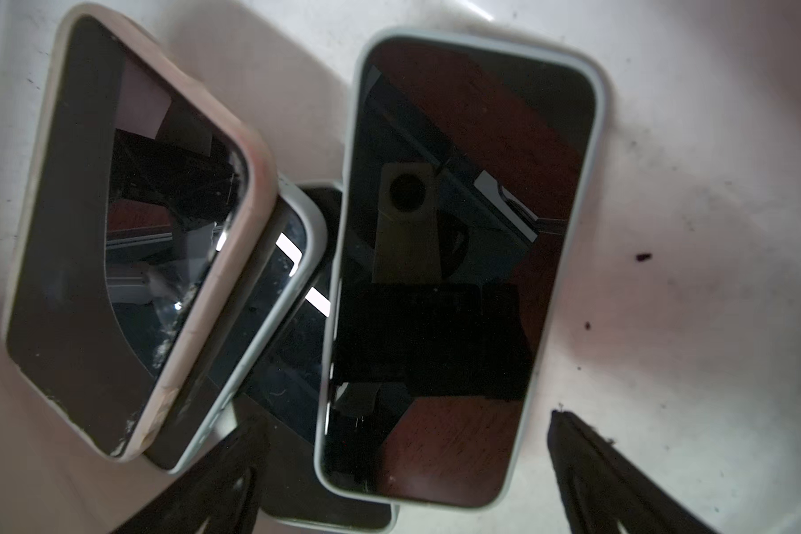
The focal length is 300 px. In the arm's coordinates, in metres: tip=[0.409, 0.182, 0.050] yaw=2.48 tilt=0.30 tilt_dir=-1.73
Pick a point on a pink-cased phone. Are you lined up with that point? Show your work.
Pink-cased phone: at (122, 240)
Where the gripper would land: (414, 403)
Error right in the picture ≈ -0.102 m
Error up in the picture ≈ 0.054 m
Picture right, in the arm's axes = (cos(yaw), sin(yaw)) = (cos(2.48), sin(2.48)) = (-0.789, 0.614)
Picture up, in the arm's axes = (-sin(yaw), cos(yaw)) = (-0.614, -0.789)
Move = error right × picture right + error up × picture up = -0.102 × (-0.789, 0.614) + 0.054 × (-0.614, -0.789) = (0.047, -0.105) m
New position = tip + move = (0.409, 0.182) + (0.047, -0.105) = (0.456, 0.077) m
Distance to move = √(0.047² + (-0.105)²) = 0.115 m
Lined up (within 0.02 m)? 0.115 ≥ 0.02, so no
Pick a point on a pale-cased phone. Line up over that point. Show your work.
Pale-cased phone: at (460, 258)
Where the gripper would land: (414, 403)
Error right in the picture ≈ 0.014 m
Error up in the picture ≈ 0.050 m
Picture right, in the arm's axes = (cos(yaw), sin(yaw)) = (cos(2.48), sin(2.48)) = (-0.789, 0.614)
Picture up, in the arm's axes = (-sin(yaw), cos(yaw)) = (-0.614, -0.789)
Move = error right × picture right + error up × picture up = 0.014 × (-0.789, 0.614) + 0.050 × (-0.614, -0.789) = (-0.042, -0.031) m
New position = tip + move = (0.409, 0.182) + (-0.042, -0.031) = (0.367, 0.151) m
Distance to move = √((-0.042)² + (-0.031)²) = 0.052 m
Lined up before moving (within 0.02 m)? 0.052 ≥ 0.02, so no
